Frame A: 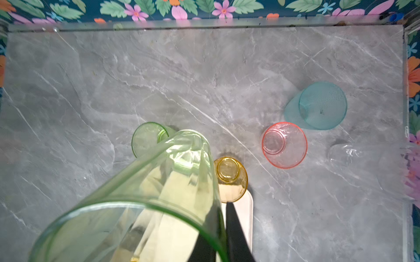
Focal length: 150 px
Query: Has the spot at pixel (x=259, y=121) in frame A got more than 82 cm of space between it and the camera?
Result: no
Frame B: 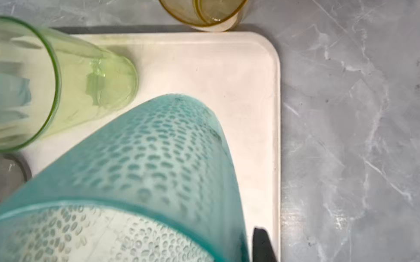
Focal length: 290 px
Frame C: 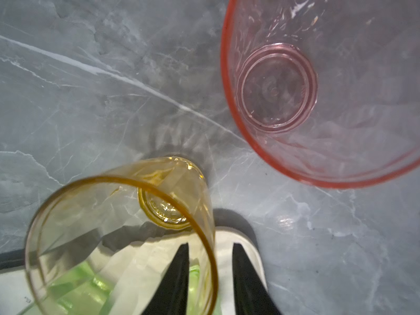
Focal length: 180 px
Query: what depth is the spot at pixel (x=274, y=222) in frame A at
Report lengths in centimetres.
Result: 36.1 cm
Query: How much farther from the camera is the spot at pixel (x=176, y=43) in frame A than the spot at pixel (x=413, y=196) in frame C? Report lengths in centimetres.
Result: 25.2 cm
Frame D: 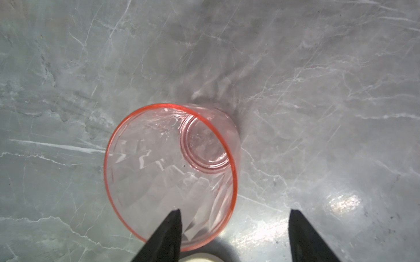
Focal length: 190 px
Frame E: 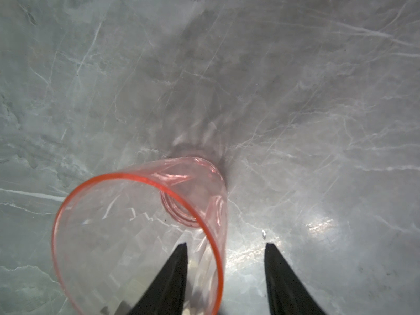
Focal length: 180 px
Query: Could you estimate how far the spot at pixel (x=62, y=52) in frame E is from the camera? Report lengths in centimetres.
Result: 17.6 cm
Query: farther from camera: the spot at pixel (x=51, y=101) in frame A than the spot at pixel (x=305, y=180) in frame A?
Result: yes
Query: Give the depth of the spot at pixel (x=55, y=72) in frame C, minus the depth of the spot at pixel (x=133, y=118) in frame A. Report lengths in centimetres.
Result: -25.9 cm
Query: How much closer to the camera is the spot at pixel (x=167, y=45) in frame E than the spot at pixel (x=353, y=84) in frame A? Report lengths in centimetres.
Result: 20.6 cm
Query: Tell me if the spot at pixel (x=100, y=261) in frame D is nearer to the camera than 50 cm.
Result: yes
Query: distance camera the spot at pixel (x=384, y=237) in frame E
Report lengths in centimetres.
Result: 13.9 cm
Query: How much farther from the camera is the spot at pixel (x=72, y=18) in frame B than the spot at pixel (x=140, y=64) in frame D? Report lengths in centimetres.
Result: 12.9 cm
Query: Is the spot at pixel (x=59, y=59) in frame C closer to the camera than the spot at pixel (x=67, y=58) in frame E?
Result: yes
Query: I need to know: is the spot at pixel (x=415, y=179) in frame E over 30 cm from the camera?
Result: no
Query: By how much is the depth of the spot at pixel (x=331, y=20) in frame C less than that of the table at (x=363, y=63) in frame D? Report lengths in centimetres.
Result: 2.0 cm
